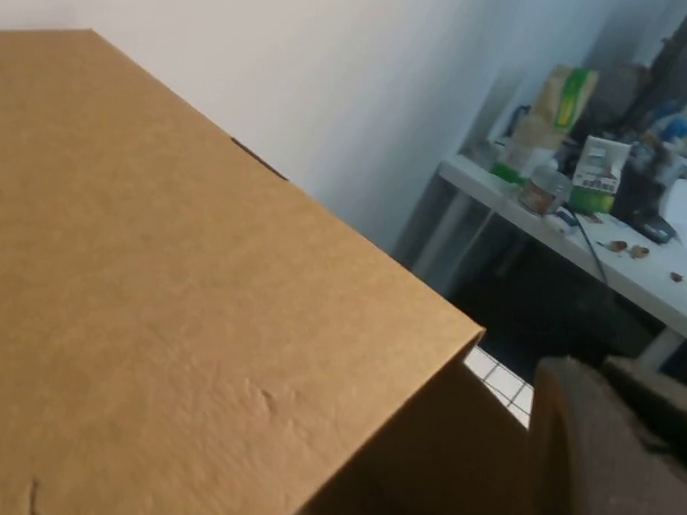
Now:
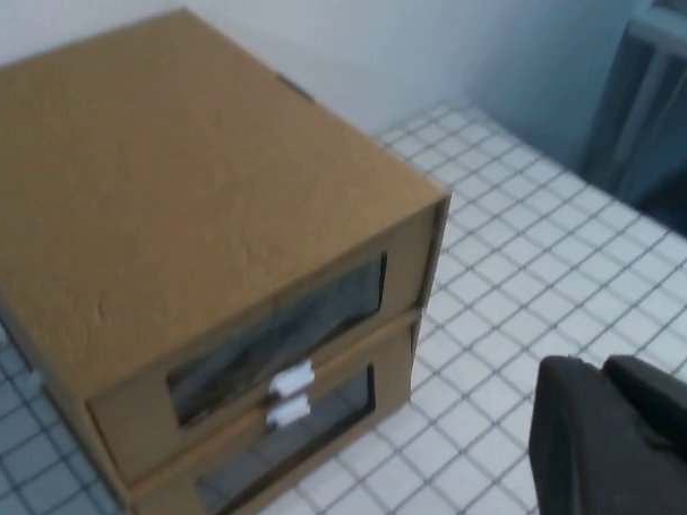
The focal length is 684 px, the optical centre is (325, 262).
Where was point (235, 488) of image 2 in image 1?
out of view
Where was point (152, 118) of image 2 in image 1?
[70, 161]
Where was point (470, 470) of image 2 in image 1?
out of view
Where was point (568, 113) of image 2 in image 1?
[384, 238]
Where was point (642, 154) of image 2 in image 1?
[432, 286]
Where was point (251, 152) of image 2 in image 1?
[230, 234]
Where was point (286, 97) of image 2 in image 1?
[253, 169]
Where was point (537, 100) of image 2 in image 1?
[366, 221]
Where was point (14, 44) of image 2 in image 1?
out of view
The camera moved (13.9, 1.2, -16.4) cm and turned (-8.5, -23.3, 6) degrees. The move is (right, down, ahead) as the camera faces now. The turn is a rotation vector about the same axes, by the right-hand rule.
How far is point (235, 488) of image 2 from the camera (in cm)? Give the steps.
Same point in image 1: out of view, so can't triangulate
Depth ≈ 56.4 cm
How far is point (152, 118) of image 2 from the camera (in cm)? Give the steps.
Same point in image 1: (70, 161)
Lens distortion: small
Without the rotation = (70, 161) rotated by (8.5, 23.3, -6) degrees = (342, 76)
Disparity in x = 342 − 152 = 190 px
Pixels from centre = 342 − 325 = 17 px
Depth = (focal length × move right − pixels from centre × move ahead) / disparity = (684 × 13.9 − 17 × (-16.4)) / 190 = (9507.6 − (-278.8)) / 190 = 9786.4 / 190 = 51.5 cm
